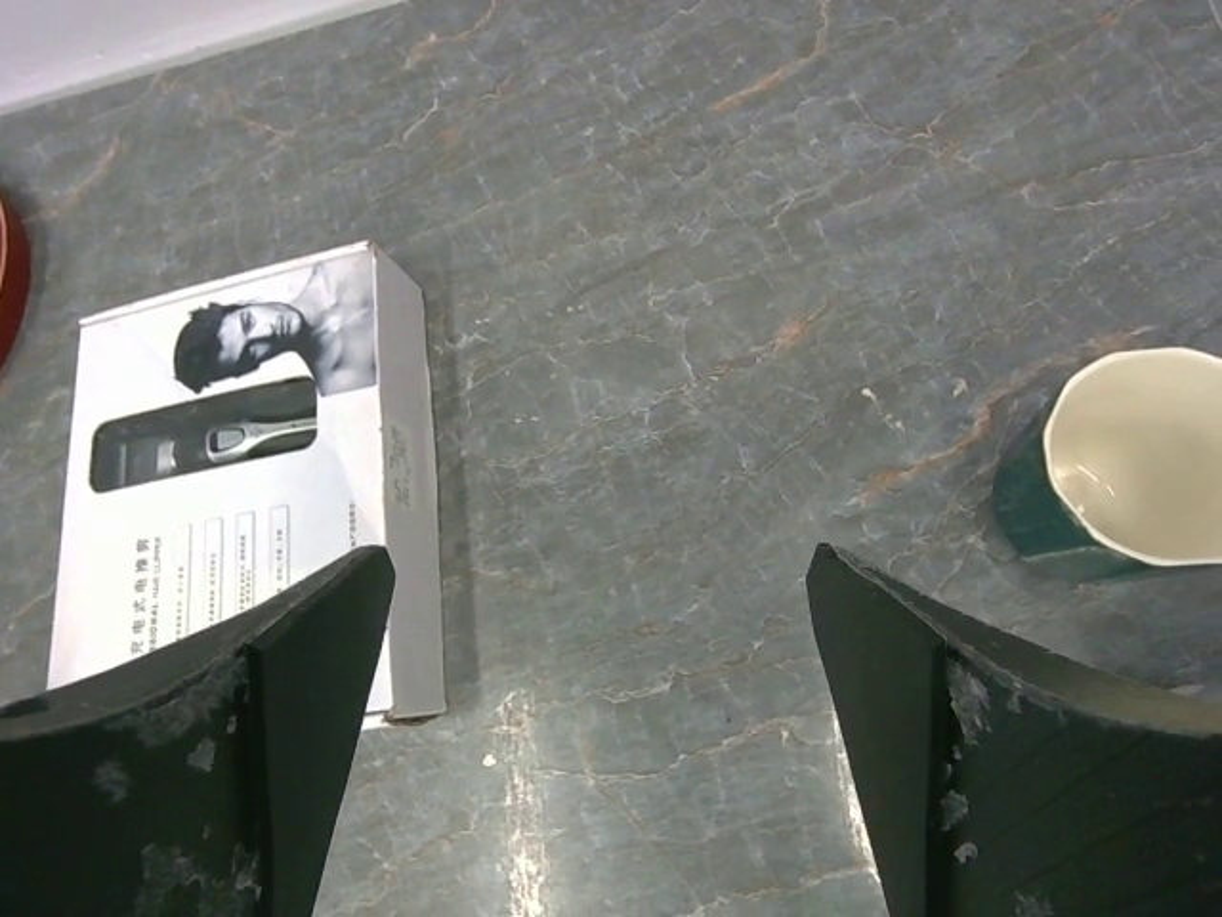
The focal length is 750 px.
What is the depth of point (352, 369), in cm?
41.5
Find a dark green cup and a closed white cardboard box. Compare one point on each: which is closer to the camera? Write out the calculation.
Dark green cup: at (1117, 469), depth ~ 35.5 cm
Closed white cardboard box: at (230, 480), depth ~ 41.3 cm
Comparison: 35.5 < 41.3
Closer: dark green cup
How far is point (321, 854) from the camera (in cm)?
11.5
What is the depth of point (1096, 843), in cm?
6.4
